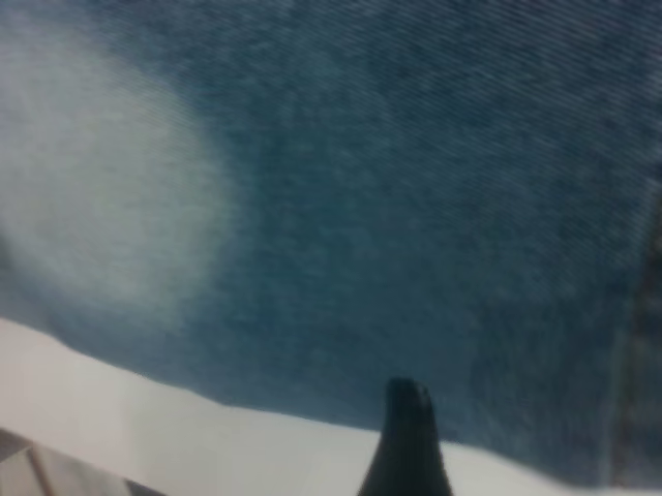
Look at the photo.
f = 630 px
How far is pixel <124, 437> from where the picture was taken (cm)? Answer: 27.8
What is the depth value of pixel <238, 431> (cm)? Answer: 22.2
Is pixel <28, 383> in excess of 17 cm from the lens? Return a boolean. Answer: true
